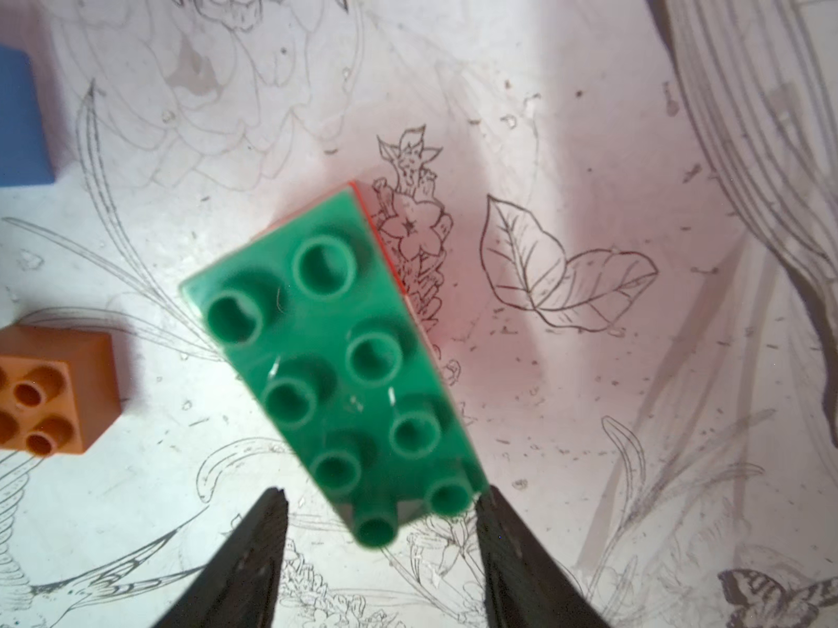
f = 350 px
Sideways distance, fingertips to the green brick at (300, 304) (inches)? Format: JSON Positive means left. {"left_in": 0.5}
